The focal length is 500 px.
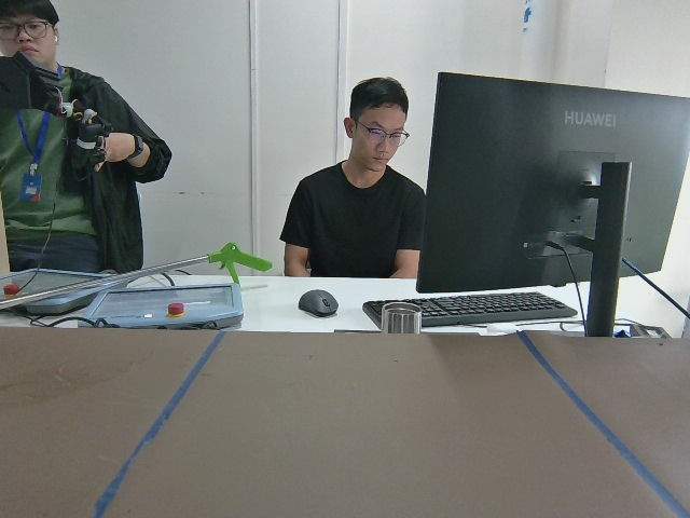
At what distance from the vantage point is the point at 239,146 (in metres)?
2.48

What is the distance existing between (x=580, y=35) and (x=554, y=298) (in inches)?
54.65

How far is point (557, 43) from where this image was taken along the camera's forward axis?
220.7cm

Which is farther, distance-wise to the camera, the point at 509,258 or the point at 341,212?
the point at 341,212

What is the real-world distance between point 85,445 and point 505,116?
25.37 inches

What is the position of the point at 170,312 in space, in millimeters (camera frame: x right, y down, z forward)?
(-325, 102, 925)

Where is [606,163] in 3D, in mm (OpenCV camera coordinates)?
(381, -137, 729)

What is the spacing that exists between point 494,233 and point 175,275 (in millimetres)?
826

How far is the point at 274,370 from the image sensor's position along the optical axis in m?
0.55

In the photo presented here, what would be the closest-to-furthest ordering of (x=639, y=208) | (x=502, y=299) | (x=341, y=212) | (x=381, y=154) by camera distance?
(x=639, y=208) < (x=502, y=299) < (x=381, y=154) < (x=341, y=212)

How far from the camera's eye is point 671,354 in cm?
62.5

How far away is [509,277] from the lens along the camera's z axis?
79.3 cm

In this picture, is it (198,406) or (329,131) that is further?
(329,131)

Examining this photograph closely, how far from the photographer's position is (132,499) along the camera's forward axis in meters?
0.34

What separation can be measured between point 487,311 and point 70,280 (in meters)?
0.95

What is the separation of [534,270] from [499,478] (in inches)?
19.31

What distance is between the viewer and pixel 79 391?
496mm

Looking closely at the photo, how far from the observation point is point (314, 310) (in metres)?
1.05

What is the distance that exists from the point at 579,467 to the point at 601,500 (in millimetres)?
37

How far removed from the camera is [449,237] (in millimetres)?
738

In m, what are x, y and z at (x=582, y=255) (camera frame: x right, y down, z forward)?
(0.394, -0.003, 0.832)

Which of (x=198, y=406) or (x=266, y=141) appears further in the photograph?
(x=266, y=141)

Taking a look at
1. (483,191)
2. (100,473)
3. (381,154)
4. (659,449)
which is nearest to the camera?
(100,473)
